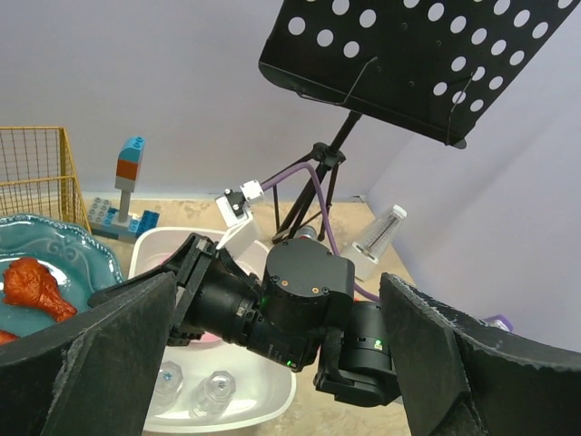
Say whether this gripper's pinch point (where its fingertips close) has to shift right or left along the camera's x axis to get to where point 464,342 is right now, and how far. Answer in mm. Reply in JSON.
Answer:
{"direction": "right", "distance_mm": 46}

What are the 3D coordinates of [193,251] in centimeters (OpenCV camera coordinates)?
(-9.2, 2.7, 31.9)

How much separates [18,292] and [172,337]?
1.093 ft

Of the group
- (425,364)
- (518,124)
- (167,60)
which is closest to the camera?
(425,364)

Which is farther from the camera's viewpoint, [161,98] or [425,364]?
[161,98]

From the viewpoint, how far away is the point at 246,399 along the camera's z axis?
24.06 inches

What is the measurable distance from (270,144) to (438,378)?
32.01 inches

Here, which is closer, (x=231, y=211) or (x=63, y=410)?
(x=63, y=410)

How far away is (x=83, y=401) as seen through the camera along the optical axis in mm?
82

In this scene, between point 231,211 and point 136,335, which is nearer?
point 136,335

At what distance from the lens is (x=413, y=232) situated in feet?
3.421

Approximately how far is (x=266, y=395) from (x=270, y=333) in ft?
1.277

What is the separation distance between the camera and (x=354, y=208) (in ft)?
3.700

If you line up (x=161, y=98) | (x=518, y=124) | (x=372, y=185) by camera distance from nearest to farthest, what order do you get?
(x=161, y=98), (x=518, y=124), (x=372, y=185)

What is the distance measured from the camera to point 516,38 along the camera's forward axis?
52.3 centimetres

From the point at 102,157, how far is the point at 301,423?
64.8 centimetres

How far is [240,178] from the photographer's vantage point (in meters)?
0.912

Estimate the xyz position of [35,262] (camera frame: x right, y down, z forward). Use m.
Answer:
(-0.378, 0.060, 0.507)

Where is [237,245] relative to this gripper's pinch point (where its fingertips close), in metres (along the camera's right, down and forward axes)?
(-0.050, 0.000, 0.203)

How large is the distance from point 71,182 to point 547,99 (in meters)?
0.934

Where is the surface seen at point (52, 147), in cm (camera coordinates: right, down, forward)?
(-46.6, -14.0, 66.8)

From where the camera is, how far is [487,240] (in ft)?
2.799

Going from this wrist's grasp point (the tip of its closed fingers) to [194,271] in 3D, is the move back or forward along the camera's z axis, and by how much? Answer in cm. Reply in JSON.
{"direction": "forward", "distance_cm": 15.8}

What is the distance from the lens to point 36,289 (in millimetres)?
491

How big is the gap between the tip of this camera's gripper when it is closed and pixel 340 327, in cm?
14.9

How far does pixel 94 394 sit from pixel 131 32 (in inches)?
25.03

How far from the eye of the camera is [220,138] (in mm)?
795
